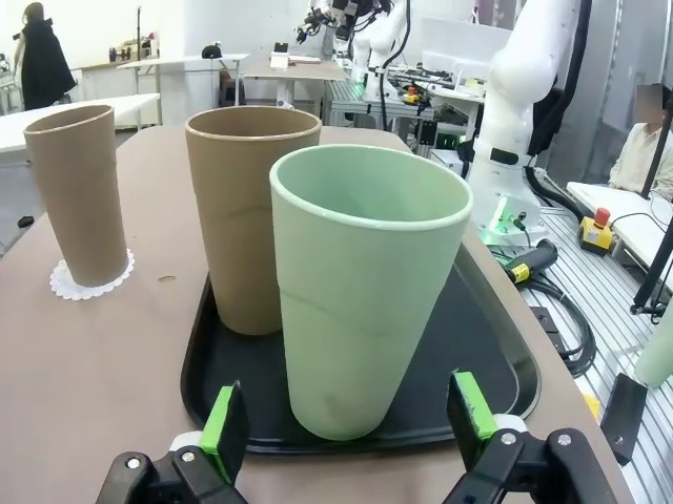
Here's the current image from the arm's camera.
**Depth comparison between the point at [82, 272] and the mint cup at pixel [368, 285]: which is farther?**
The point at [82, 272]

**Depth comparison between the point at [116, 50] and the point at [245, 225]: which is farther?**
The point at [116, 50]

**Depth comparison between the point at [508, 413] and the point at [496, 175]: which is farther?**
The point at [496, 175]

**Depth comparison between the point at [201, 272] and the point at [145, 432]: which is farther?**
The point at [201, 272]

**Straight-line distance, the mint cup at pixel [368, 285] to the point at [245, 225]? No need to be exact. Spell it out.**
Eleven centimetres

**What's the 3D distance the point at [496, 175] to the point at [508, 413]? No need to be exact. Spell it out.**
Fifty-nine centimetres

